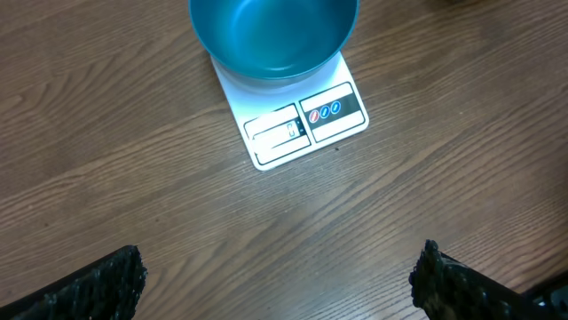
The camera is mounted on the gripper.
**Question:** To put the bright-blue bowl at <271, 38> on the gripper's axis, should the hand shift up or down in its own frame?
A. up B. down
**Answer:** A.

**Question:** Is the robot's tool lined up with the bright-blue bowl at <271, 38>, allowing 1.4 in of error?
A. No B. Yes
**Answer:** A.

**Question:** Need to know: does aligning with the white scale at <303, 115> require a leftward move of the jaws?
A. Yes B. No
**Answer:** B.

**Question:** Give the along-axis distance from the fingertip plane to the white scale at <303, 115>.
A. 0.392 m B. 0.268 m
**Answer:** B.

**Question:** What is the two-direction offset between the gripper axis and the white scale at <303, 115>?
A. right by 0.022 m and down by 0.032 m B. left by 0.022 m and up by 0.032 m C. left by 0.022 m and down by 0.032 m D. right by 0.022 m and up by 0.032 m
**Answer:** A.

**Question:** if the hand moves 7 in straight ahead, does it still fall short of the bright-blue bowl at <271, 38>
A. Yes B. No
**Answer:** A.

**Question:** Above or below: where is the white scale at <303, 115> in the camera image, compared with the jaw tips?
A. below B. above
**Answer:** B.

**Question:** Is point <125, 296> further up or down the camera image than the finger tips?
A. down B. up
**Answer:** A.

